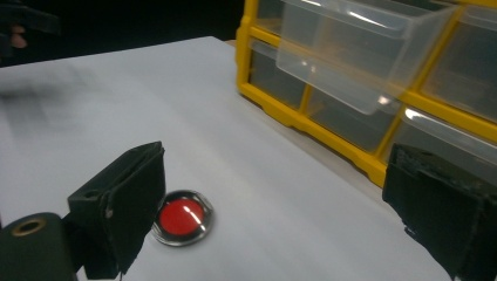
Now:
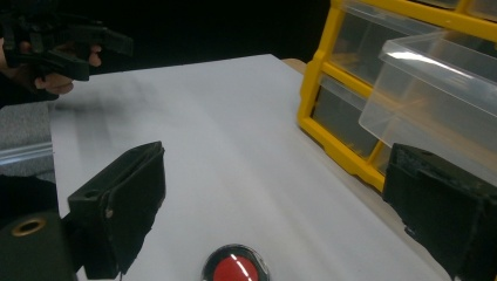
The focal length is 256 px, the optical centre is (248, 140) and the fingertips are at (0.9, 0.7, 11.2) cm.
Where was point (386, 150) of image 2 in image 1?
[316, 96]
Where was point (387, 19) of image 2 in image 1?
out of view
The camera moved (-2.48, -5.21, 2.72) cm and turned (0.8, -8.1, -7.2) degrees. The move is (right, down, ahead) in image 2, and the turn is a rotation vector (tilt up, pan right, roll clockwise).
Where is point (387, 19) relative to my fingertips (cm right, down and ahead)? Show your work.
Match in image 1: out of view, so can't triangulate
Depth ≈ 26.6 cm
Right of the camera ≈ 14.7 cm
Down from the camera ≈ -12.7 cm
Offset = (right, down, depth) − fingertips = (14.7, -12.7, 26.6) − (0.9, 0.7, 11.2) = (13.8, -13.4, 15.4) cm
Would closing now pinch that exact spot? no
